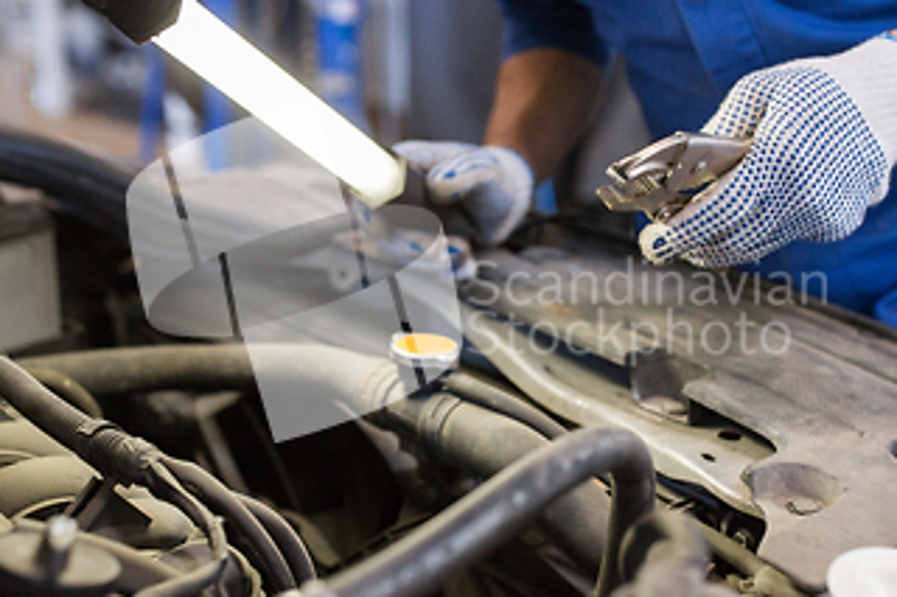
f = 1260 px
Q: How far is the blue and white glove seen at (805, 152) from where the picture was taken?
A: 70.2 cm.
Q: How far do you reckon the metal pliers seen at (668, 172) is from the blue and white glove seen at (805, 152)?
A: 7.7 cm.
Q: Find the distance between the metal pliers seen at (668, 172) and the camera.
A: 70.6 cm.
